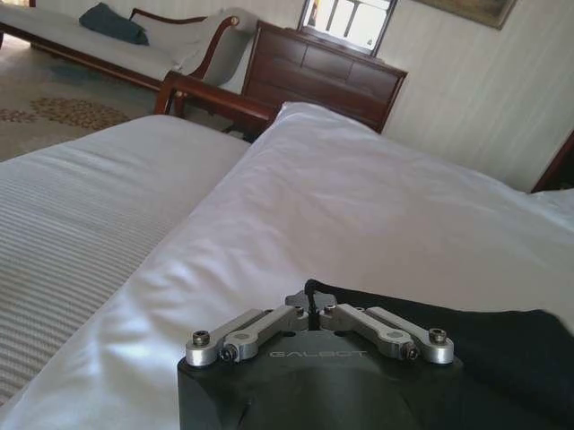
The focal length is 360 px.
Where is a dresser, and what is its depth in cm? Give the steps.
Location: (296, 66)
Edge pixels: (250, 59), (395, 98)
Size in the image = √((395 − 250)² + (98 − 59)²) = 150 px
Actual size ≈ 109.6 cm
Distance = focal length × actual size / size in the image = 360 × 109.6 / 150 = 263.0 cm
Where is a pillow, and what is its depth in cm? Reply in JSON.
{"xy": [100, 18], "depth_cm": 268.6}
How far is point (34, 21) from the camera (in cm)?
243.9
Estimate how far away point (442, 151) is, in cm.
306.2
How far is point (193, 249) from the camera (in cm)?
36.3
